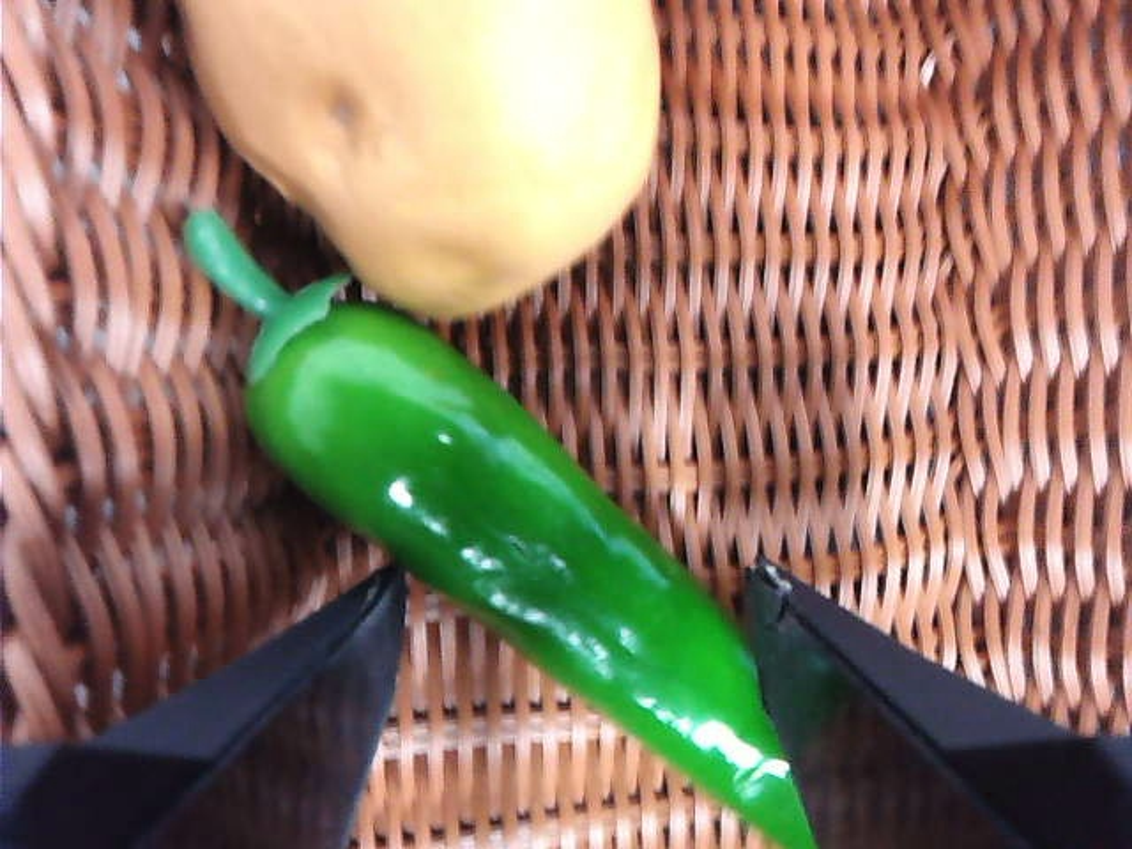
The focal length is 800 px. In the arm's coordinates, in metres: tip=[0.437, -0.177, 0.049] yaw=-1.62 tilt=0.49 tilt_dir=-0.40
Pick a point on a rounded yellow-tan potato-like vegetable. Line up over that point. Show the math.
Rounded yellow-tan potato-like vegetable: pixel (423, 133)
Going straight down, the gripper lands at: (578, 587)
Gap right in the picture ~ -0.026 m
Gap up in the picture ~ 0.059 m
Picture right, in the arm's axes = (cos(yaw), sin(yaw)) = (cos(-1.62), sin(-1.62)) = (-0.049, -0.999)
Picture up, in the arm's axes = (-sin(yaw), cos(yaw)) = (0.999, -0.049)
Move = gap right * picture right + gap up * picture up = -0.026 * (-0.049, -0.999) + 0.059 * (0.999, -0.049) = (0.060, 0.023) m
Target = tip + move = (0.437, -0.177) + (0.060, 0.023) = (0.497, -0.154) m
Length of the move = sqrt(0.060**2 + 0.023**2) = 0.064 m
Already lined up (within 0.02 m)? 0.064 >= 0.02, so no
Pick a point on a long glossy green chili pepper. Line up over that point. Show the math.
Long glossy green chili pepper: pixel (506, 540)
Going straight down, the gripper lands at: (578, 587)
Gap right in the picture ~ -0.013 m
Gap up in the picture ~ 0.008 m
Picture right, in the arm's axes = (cos(yaw), sin(yaw)) = (cos(-1.62), sin(-1.62)) = (-0.049, -0.999)
Picture up, in the arm's axes = (-sin(yaw), cos(yaw)) = (0.999, -0.049)
Move = gap right * picture right + gap up * picture up = -0.013 * (-0.049, -0.999) + 0.008 * (0.999, -0.049) = (0.009, 0.013) m
Target = tip + move = (0.437, -0.177) + (0.009, 0.013) = (0.446, -0.164) m
Length of the move = sqrt(0.009**2 + 0.013**2) = 0.016 m
Already lined up (within 0.02 m)? 0.016 < 0.02, so yes
